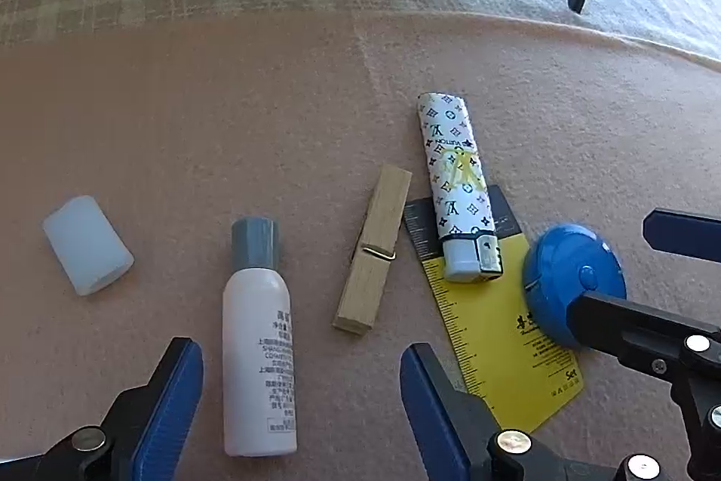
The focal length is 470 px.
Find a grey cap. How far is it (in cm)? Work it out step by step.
Pixel: (255, 244)
Endpoints: (254, 216), (256, 268)
Size in the image = √((256 − 254)² + (268 − 216)²) = 52 px
Physical size ≈ 1.6 cm
Distance from the camera = focal length × physical size / size in the image = 470 × 1.6 / 52 = 14.5 cm
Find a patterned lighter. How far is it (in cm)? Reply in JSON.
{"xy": [458, 184], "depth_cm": 16.7}
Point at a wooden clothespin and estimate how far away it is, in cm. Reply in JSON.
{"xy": [372, 263], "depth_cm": 14.9}
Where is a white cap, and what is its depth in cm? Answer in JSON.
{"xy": [88, 245], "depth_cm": 14.0}
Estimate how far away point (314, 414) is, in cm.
13.6
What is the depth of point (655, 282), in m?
0.173
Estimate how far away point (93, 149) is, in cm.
16.7
